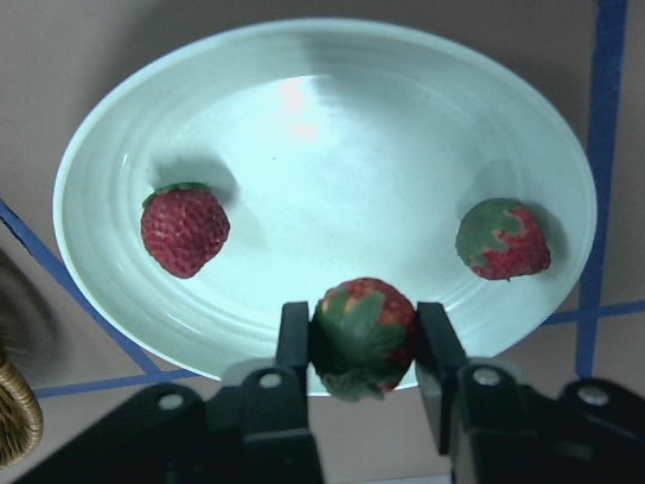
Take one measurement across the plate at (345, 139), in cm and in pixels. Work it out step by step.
Actual size ~ 18.0 cm
Edges: (54, 215), (589, 171)
Size in pixels = sqrt((589 - 54)**2 + (215 - 171)**2) = 537 px
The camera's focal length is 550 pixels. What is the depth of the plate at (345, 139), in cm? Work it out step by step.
Distance from the camera = focal length * actual size / size in pixels = 550 * 18.0 / 537 = 18.4 cm
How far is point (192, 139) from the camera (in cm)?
19.2
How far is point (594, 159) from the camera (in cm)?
20.7
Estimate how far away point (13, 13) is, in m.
0.169
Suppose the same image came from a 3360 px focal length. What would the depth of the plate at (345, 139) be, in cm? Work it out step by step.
Distance from the camera = focal length * actual size / size in pixels = 3360 * 18.0 / 537 = 112.6 cm
